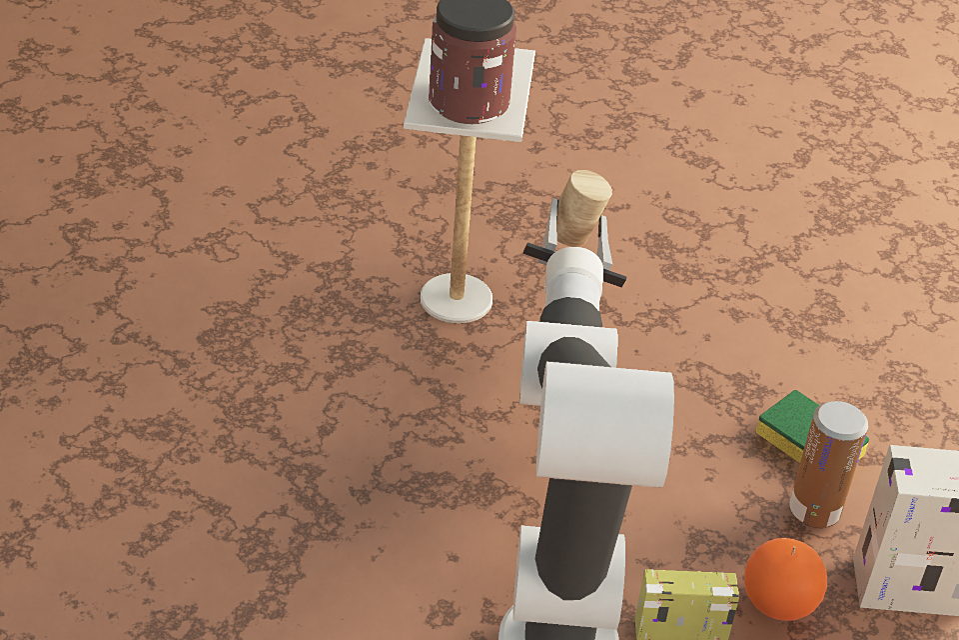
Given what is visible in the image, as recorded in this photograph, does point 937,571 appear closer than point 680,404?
Yes

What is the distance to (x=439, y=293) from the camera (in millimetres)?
1905

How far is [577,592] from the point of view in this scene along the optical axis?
1409 millimetres

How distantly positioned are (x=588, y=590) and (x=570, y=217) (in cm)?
55.6

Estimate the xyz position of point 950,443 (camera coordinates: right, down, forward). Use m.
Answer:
(0.503, 0.132, 1.786)

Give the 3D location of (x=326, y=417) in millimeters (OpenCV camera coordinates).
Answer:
(-161, 102, 1756)

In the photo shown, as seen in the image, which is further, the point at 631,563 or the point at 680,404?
the point at 680,404

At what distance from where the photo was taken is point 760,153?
2.166 m

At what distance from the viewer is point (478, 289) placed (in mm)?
1915

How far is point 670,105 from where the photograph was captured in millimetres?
2236

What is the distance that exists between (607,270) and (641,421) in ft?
2.114

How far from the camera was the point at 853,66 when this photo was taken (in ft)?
7.672

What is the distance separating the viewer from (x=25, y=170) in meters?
2.041

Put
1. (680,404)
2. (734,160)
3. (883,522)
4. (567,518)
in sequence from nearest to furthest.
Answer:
(567,518)
(883,522)
(680,404)
(734,160)

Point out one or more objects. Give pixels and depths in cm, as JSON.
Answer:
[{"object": "box", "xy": [686, 605], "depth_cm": 152.5}, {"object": "cylinder", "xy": [580, 207], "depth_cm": 184.0}]

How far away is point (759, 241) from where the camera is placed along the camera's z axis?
6.652ft

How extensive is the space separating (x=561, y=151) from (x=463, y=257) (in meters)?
0.342

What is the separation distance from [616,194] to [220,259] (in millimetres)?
500
